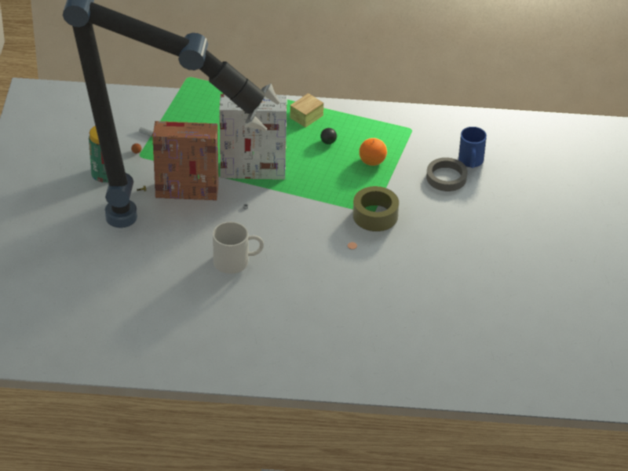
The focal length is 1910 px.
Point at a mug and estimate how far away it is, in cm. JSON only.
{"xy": [472, 146], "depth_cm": 472.0}
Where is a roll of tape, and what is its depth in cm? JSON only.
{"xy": [375, 217], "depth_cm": 455.9}
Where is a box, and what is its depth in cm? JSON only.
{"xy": [253, 144], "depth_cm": 463.8}
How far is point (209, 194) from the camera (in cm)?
464.3
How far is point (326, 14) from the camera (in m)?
5.177
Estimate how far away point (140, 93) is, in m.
4.948
